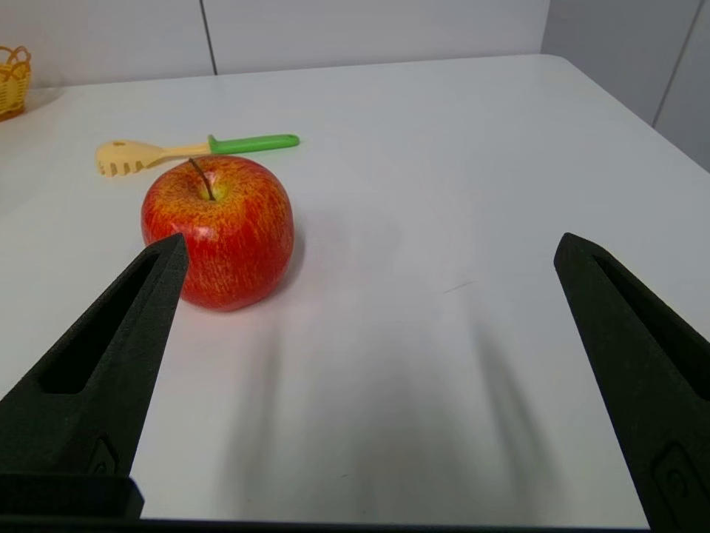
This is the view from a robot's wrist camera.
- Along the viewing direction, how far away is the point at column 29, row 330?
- approximately 235 millimetres
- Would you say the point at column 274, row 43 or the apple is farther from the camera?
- the point at column 274, row 43
